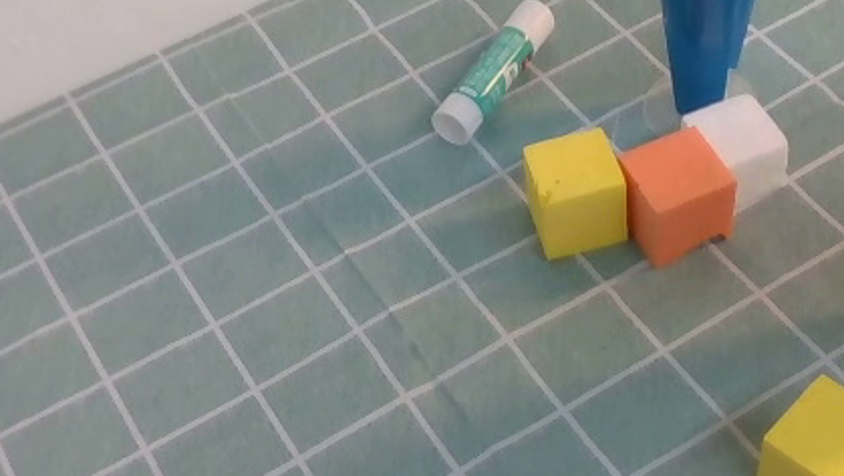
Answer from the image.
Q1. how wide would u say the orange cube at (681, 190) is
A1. 4.4 centimetres

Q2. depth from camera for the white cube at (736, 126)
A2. 51.1 centimetres

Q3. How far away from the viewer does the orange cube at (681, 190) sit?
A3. 48.5 centimetres

